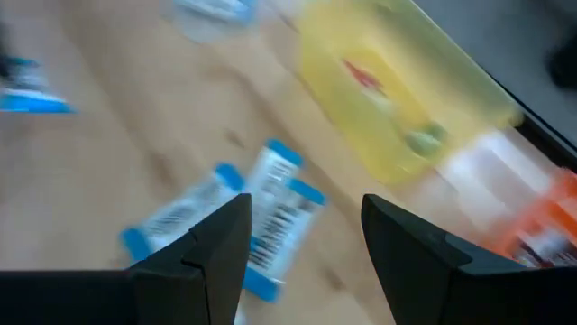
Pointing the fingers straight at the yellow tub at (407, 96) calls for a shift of 12.2 cm right and 0.9 cm up.
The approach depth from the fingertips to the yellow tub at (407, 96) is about 23.3 cm.
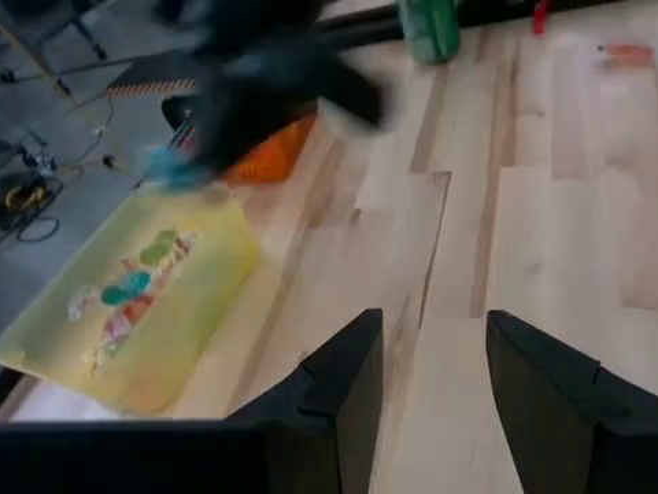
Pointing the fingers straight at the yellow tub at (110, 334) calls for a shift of 24.2 cm left and 12.9 cm down.
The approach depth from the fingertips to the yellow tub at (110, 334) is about 21.5 cm.
